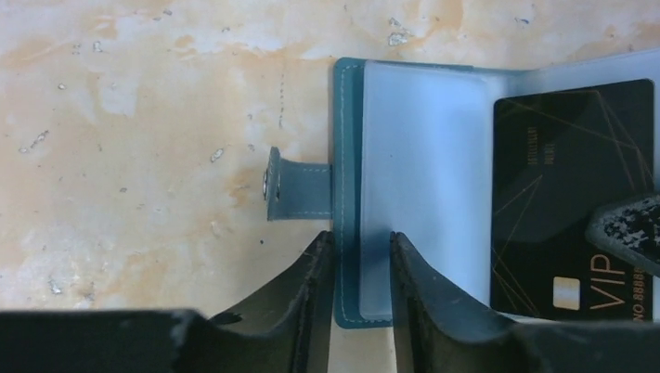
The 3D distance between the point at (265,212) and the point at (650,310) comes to 14 cm.
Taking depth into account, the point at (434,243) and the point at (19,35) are 17 cm apart.
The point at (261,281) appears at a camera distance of 15 cm.
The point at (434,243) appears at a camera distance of 15 cm.
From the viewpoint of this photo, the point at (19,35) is 15 cm away.
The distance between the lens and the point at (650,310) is 12 cm.
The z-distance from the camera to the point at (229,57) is 16 cm.
